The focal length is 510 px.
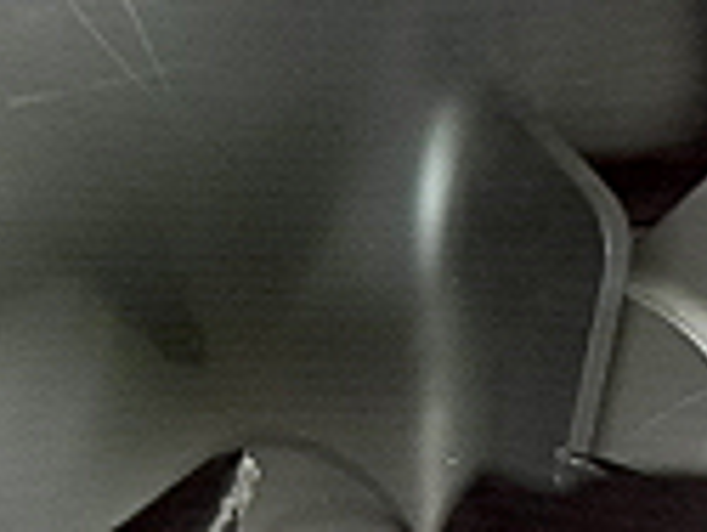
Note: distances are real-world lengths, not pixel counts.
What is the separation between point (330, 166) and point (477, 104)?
0.172ft

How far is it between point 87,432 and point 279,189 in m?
0.08

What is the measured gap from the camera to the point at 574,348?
0.505 ft

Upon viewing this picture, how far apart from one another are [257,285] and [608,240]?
0.10 metres

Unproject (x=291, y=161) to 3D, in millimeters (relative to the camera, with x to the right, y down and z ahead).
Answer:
(-18, -30, 143)

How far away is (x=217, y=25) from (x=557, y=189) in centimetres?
10.4

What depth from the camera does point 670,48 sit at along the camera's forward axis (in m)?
0.26

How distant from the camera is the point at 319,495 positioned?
16.6cm

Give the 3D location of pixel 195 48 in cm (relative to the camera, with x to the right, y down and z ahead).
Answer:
(-4.0, -5.5, 12.6)

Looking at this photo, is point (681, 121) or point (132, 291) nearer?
point (132, 291)

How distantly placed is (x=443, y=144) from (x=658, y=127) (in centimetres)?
16.3

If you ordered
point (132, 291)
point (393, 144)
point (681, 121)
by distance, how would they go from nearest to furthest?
point (132, 291)
point (393, 144)
point (681, 121)

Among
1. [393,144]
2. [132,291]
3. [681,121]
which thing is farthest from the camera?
[681,121]

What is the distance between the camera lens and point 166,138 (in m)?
0.13

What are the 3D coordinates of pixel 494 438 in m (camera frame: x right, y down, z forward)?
(0.048, 0.059, 0.176)

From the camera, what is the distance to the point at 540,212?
0.15 metres

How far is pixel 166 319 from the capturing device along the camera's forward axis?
132mm

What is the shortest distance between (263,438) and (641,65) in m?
0.24

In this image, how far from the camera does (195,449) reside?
14.2 cm

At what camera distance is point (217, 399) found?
0.469ft

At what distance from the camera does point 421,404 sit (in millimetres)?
177

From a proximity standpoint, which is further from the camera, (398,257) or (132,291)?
(398,257)

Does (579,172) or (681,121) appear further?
(681,121)
